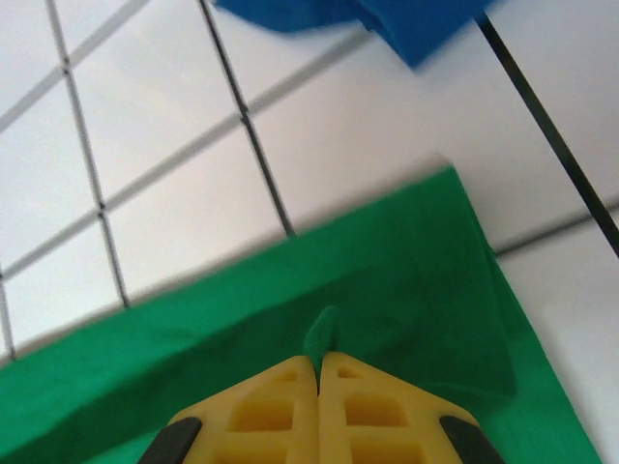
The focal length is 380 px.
Comparing the green t-shirt seen at x=406, y=280 and the white tiled worktop seen at x=164, y=126, the smaller distance from the camera belongs to the green t-shirt.
The Euclidean distance from the blue shirt seen at x=387, y=14 to the white tiled worktop seen at x=164, y=126 measures 12.2cm.
The actual distance between the green t-shirt seen at x=406, y=280 and the surface at x=421, y=280 is close to 0.5cm.
From the viewpoint, the surface at x=191, y=289 is farther than the surface at x=595, y=234 by approximately 5.8cm.
The estimated depth of the blue shirt seen at x=387, y=14 from the camera is 12.8cm.
The surface at x=127, y=96 lies at a distance from the surface at x=137, y=434 of about 17.6cm.
